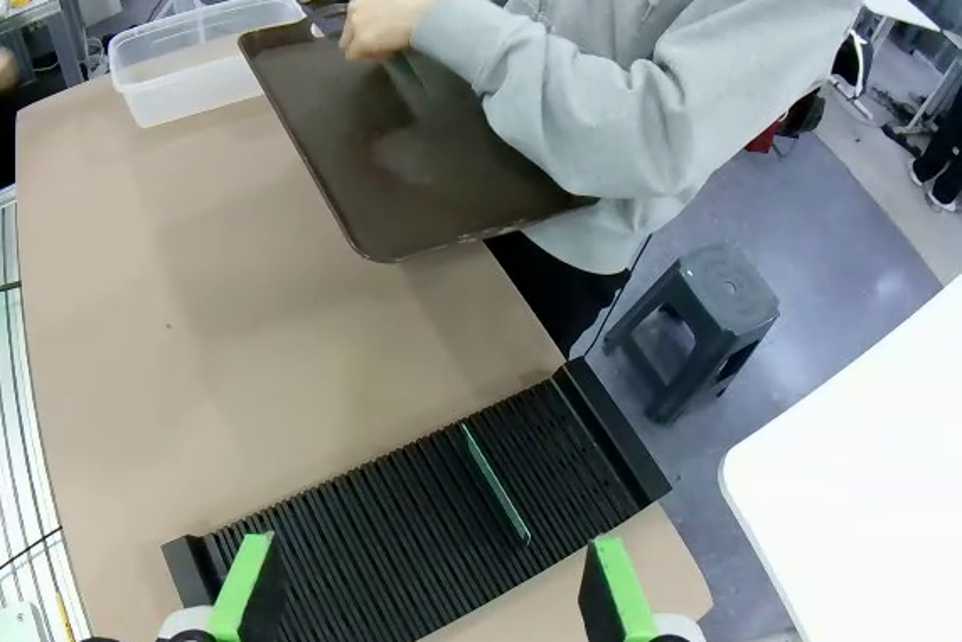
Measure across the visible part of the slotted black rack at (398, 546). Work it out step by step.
Physical size ~ 17.7 cm
Edges: (386, 456), (459, 617)
Size in the image = sqrt((459 - 386)**2 + (617 - 456)**2) = 177 px
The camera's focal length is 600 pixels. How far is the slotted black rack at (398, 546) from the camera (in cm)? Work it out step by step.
Distance = focal length * physical size / size in the image = 600 * 17.7 / 177 = 60.0 cm
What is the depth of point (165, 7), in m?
2.408
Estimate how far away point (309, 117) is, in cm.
61.9
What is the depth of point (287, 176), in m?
0.805
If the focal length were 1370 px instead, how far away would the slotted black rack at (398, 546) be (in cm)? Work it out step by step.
Distance = focal length * physical size / size in the image = 1370 * 17.7 / 177 = 137.0 cm
